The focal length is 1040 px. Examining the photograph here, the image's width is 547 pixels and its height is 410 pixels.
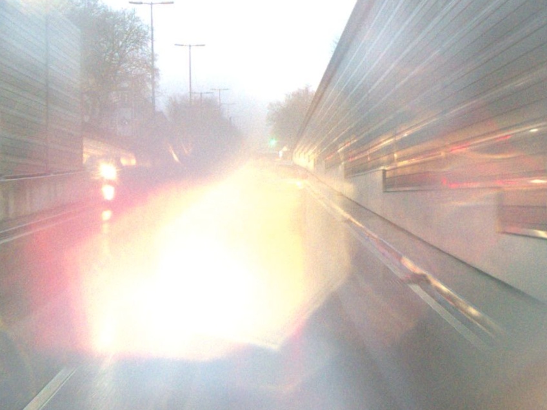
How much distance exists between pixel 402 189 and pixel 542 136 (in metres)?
11.1

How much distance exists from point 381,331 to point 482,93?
15.2 ft

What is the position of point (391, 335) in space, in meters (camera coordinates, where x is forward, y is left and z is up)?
(9.45, -1.06, -1.12)

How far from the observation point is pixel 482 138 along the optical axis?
13393mm

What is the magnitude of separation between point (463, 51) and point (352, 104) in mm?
19290

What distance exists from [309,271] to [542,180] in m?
14.6

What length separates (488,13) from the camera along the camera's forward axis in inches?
500

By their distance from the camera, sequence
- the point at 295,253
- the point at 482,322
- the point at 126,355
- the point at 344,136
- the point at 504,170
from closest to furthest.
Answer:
the point at 126,355 → the point at 482,322 → the point at 504,170 → the point at 295,253 → the point at 344,136

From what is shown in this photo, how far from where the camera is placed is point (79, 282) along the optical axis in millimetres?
13042

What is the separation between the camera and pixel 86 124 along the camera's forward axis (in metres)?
31.9

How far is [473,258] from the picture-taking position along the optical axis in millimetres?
13966

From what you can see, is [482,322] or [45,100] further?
[45,100]

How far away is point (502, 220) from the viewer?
40.3ft

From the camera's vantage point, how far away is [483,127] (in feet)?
43.0

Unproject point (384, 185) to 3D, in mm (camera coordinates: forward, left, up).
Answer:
(24296, -2594, 421)

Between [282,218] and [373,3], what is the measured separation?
6.01 metres

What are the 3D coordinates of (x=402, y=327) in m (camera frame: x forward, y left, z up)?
(9.78, -1.21, -1.09)

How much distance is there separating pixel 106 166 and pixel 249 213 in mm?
27324

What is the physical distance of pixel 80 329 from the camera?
9460 millimetres

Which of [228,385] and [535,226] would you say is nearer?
[228,385]

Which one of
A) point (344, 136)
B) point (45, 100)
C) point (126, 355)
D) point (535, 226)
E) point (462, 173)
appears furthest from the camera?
point (344, 136)

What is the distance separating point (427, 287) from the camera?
1288 cm
